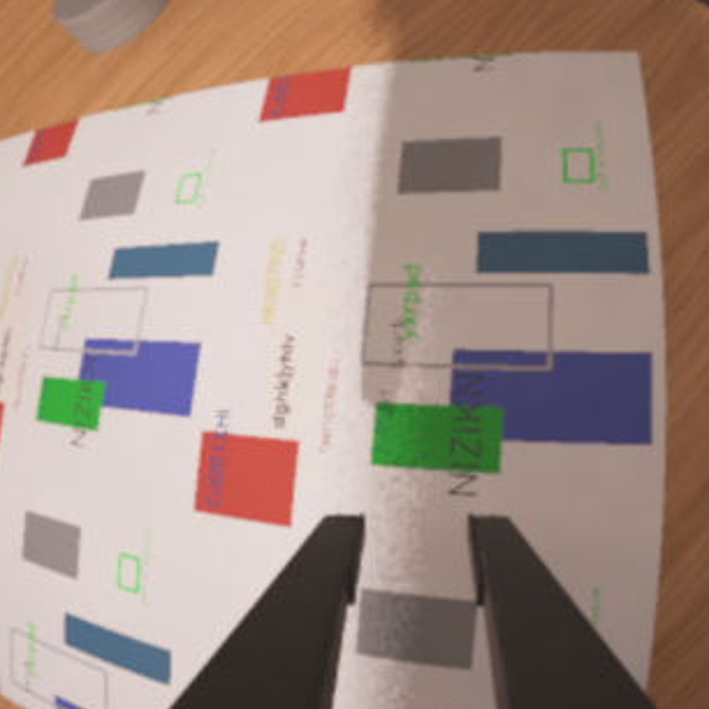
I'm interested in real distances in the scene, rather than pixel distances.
Estimate the distance that separates point <557, 452> and point <181, 383>.
about 9.7 cm
How far away from the viewer does point <302, 487> sit?
about 13.8 cm
Find the depth of point <114, 659>.
about 14.5 cm
Point <151, 195> is less than 40 cm from camera, true?
yes
